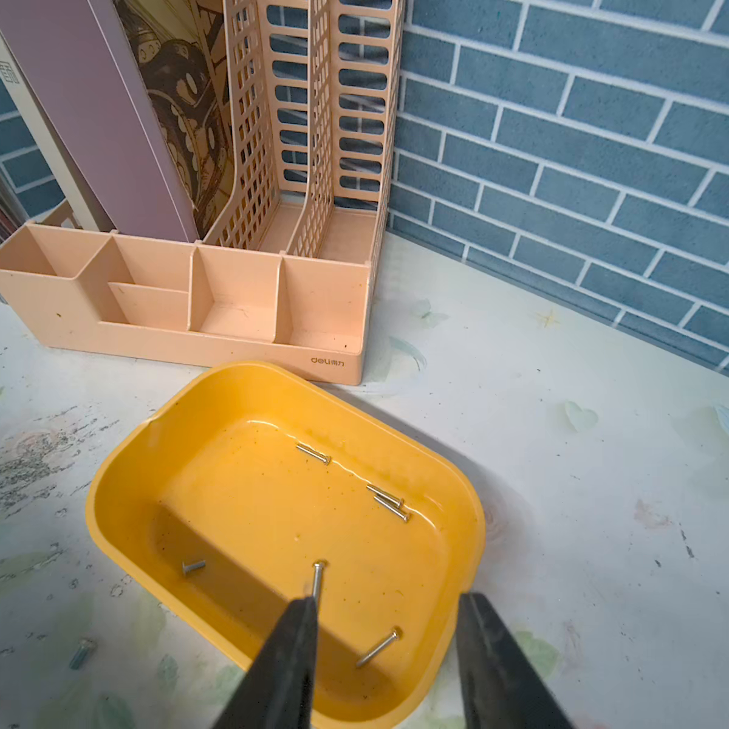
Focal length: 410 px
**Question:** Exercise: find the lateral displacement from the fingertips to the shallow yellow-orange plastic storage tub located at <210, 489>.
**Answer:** From here, 0.141 m left.

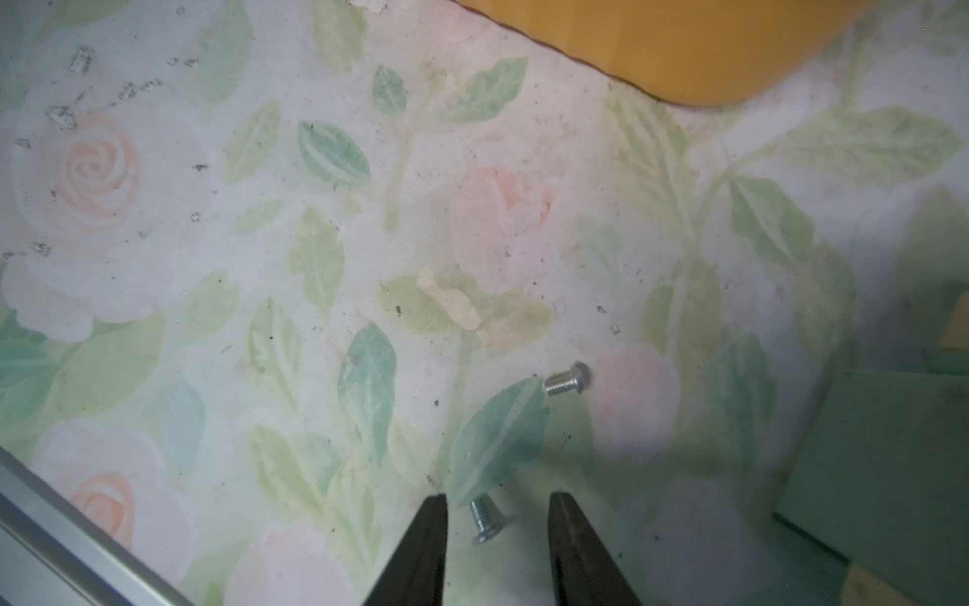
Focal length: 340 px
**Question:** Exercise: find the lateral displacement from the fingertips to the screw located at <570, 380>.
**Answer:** From here, 0.029 m right.

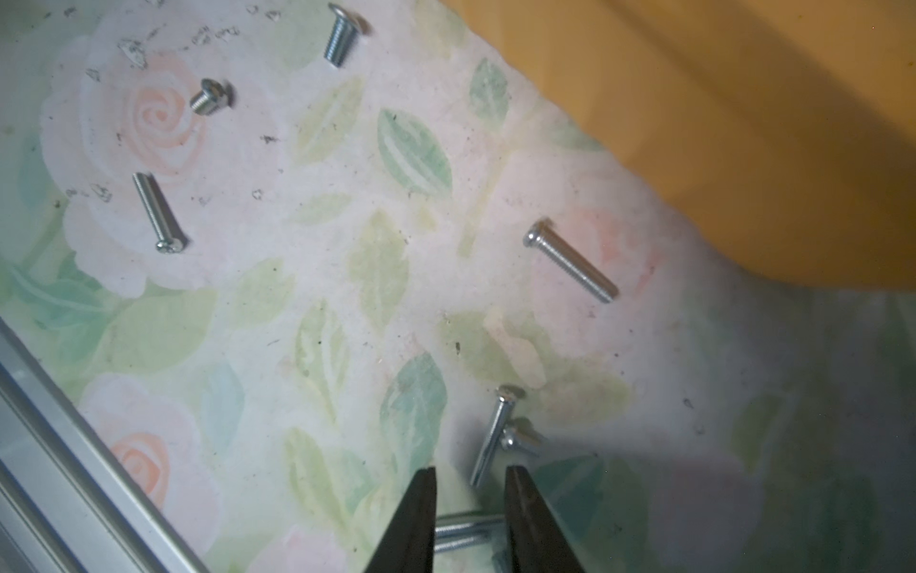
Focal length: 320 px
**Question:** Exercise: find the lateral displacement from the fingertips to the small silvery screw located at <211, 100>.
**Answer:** From here, 0.096 m left.

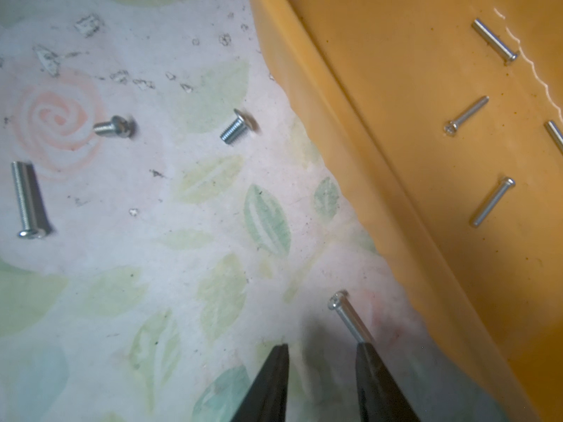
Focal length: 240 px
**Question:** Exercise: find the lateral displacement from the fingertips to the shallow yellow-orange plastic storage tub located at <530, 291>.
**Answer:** From here, 0.124 m right.

